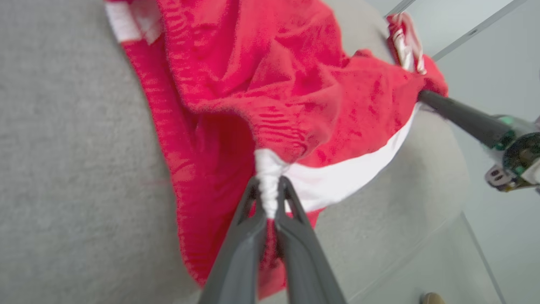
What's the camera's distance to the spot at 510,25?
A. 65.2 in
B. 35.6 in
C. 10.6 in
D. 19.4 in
B

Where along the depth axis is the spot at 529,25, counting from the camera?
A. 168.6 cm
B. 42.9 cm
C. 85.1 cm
C

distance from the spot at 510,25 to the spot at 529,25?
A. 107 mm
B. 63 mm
B

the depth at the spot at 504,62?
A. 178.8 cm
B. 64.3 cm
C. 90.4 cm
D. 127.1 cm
C

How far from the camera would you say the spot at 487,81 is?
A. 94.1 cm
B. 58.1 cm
A

